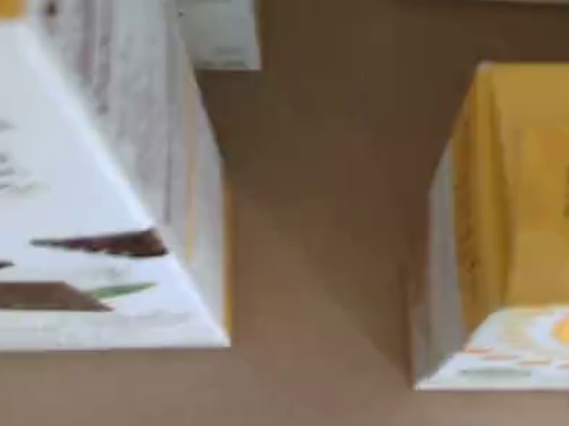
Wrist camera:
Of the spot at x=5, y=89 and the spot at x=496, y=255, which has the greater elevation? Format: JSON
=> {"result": "spot at x=5, y=89"}
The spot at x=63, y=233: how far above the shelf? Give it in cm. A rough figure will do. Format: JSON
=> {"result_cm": 13}
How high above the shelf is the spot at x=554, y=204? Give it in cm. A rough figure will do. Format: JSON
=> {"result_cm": 14}
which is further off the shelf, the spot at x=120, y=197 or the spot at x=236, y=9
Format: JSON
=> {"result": "spot at x=120, y=197"}
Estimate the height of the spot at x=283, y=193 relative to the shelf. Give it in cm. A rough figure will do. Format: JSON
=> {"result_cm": 0}
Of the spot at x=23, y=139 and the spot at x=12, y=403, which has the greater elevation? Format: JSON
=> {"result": "spot at x=23, y=139"}
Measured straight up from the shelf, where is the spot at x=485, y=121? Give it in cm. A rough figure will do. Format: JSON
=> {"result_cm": 13}
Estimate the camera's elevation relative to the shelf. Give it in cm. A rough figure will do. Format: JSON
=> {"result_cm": 28}
